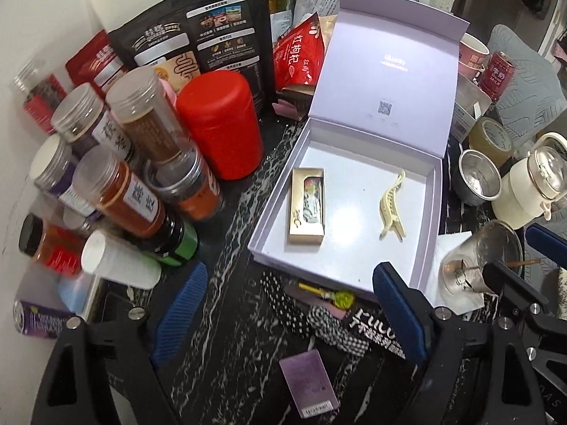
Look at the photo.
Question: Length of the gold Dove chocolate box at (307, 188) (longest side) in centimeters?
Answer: about 10.5 cm

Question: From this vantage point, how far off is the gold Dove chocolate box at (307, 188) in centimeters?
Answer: about 32.8 cm

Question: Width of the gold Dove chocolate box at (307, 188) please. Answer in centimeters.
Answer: about 4.4 cm

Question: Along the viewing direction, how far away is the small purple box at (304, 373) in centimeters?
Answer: about 24.1 cm

